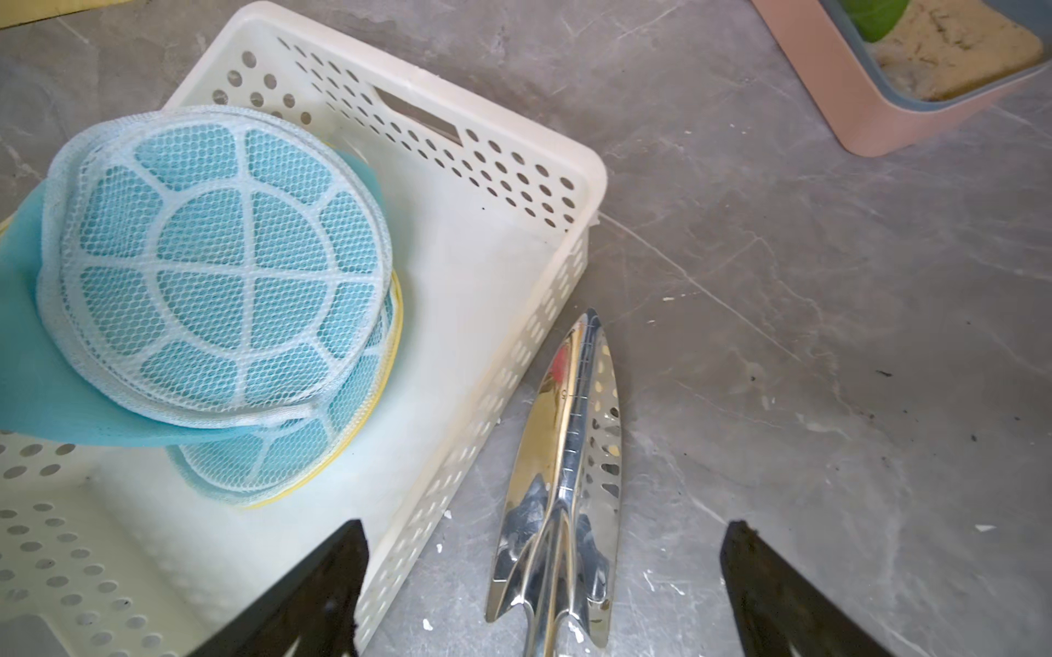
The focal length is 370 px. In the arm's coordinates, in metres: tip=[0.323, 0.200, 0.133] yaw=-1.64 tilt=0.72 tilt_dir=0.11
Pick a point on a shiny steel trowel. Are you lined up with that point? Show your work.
Shiny steel trowel: at (562, 456)
Going straight down, the gripper lands at: (571, 481)
Gap right in the image ~ -0.005 m
Gap up in the image ~ 0.013 m
Image right, in the arm's axes = (cos(yaw), sin(yaw)) = (cos(-1.64), sin(-1.64)) = (-0.069, -0.998)
Image up, in the arm's axes = (-sin(yaw), cos(yaw)) = (0.998, -0.069)
Move = gap right * image right + gap up * image up = -0.005 * (-0.069, -0.998) + 0.013 * (0.998, -0.069) = (0.013, 0.004) m
New position = tip + move = (0.323, 0.200) + (0.013, 0.004) = (0.336, 0.204) m
Distance to move = sqrt(0.013**2 + 0.004**2) = 0.014 m
Lined up (within 0.02 m)? 0.014 < 0.02, so yes
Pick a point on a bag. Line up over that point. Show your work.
Bag: at (217, 272)
Going straight down, the gripper lands at: (571, 481)
Gap right in the image ~ -0.205 m
Gap up in the image ~ 0.109 m
Image right, in the arm's axes = (cos(yaw), sin(yaw)) = (cos(-1.64), sin(-1.64)) = (-0.069, -0.998)
Image up, in the arm's axes = (-sin(yaw), cos(yaw)) = (0.998, -0.069)
Move = gap right * image right + gap up * image up = -0.205 * (-0.069, -0.998) + 0.109 * (0.998, -0.069) = (0.123, 0.197) m
New position = tip + move = (0.323, 0.200) + (0.123, 0.197) = (0.446, 0.397) m
Distance to move = sqrt(0.123**2 + 0.197**2) = 0.232 m
Lined up to begin with (within 0.02 m)? 0.232 >= 0.02, so no
